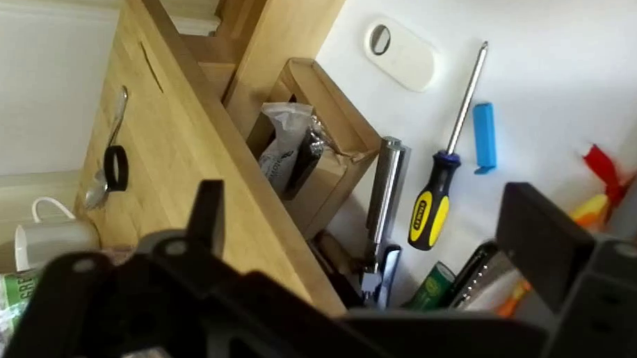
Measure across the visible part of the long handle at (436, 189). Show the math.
Actual span ≈ 9.5 cm
Edge pixels: (417, 248), (449, 154)
Span in the image = √((449 - 417)² + (248 - 154)²) = 99 px
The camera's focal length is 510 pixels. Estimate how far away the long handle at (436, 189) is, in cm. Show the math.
Distance = focal length · actual span / span in the image = 510 · 9.5 / 99 = 48.9 cm
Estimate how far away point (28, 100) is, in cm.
115.3
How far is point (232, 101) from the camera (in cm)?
60.1
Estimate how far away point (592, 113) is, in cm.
38.8
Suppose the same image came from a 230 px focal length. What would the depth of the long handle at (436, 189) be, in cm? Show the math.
Distance = focal length · actual span / span in the image = 230 · 9.5 / 99 = 22.1 cm
